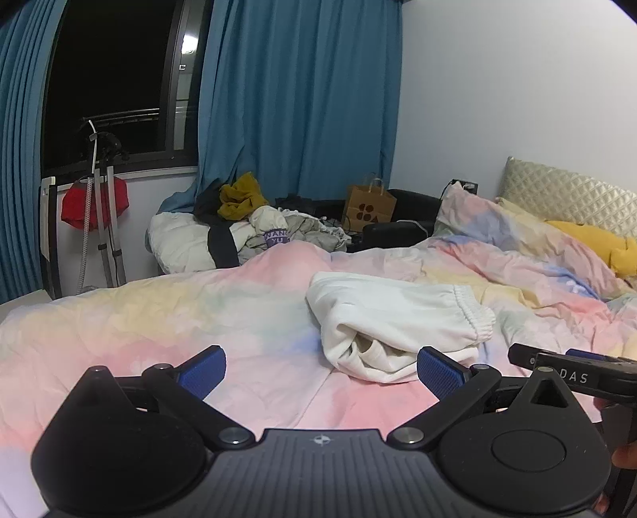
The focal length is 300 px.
[request] For the spot at column 137, row 147 and the spot at column 512, row 252, whose distance to the camera is larger?
[reply] The spot at column 137, row 147.
[request] Compared with the spot at column 279, row 409, is the spot at column 296, row 226 closer to the camera? (yes/no)
[reply] No.
[request] What depth does the camera see the spot at column 525, row 199 at in centimetres?
[reply] Roughly 124 cm.
[request] How far is the spot at column 438, row 79 away from the spot at column 296, row 226 in centimetres?
[reply] Roughly 152 cm.
[request] depth from camera for the spot at column 438, row 79
(in centimetres)
[reply] Roughly 166 cm.
[request] The spot at column 308, row 238 — depth in centimetres?
[reply] Roughly 147 cm.
[request] What's the distance between the spot at column 512, row 252 and the spot at column 525, row 199 in centimetres?
[reply] Roughly 49 cm.
